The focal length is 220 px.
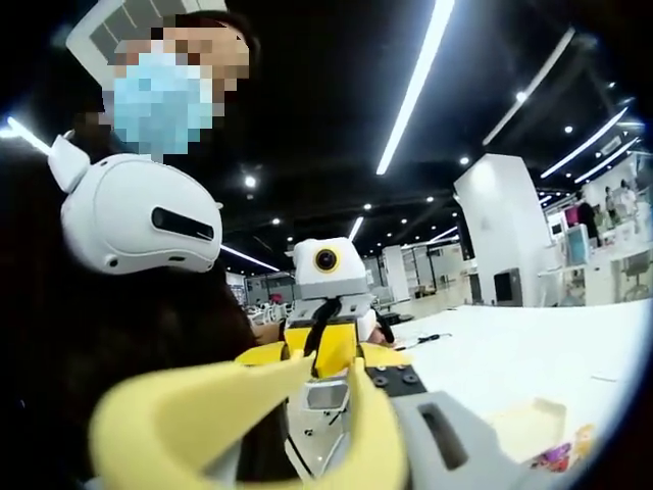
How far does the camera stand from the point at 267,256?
4954mm

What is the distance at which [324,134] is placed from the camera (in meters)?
2.268

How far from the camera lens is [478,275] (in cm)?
295.5

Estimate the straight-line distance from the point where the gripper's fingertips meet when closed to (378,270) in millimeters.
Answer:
6328

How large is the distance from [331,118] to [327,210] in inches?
67.45

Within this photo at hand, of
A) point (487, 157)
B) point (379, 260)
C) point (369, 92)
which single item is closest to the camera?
point (369, 92)

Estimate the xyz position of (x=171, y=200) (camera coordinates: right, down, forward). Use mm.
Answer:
(-134, -44, 153)

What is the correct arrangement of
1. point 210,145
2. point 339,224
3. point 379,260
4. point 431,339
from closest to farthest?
point 431,339
point 210,145
point 339,224
point 379,260

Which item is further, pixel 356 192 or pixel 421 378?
pixel 356 192

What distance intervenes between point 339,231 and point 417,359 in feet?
13.234

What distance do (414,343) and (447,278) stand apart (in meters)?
5.428

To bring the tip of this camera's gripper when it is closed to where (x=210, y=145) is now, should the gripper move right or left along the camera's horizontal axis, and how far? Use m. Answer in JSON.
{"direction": "left", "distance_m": 1.347}

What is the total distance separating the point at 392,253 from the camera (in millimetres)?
6002

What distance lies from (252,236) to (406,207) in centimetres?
329.7

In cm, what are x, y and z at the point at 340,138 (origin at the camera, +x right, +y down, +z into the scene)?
(21.2, -135.8, 234.4)

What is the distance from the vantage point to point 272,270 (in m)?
5.191

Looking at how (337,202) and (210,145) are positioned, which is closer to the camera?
(210,145)

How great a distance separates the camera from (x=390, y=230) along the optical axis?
16.587 ft

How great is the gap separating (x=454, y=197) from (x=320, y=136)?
272.9cm

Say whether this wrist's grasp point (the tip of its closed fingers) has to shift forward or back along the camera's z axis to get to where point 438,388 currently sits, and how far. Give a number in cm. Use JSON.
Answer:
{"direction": "forward", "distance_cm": 41.3}

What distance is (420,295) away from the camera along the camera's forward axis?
19.549 feet

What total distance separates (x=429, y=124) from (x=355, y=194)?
1739 millimetres

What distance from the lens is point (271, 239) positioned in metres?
4.683

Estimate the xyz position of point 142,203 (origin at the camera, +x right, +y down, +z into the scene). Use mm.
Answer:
(-140, -36, 120)

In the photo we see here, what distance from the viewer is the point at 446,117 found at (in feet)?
6.391

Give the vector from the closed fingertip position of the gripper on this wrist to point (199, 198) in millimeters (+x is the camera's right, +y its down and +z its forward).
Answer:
(-140, -109, 65)

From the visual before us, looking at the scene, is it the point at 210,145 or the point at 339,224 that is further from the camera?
the point at 339,224
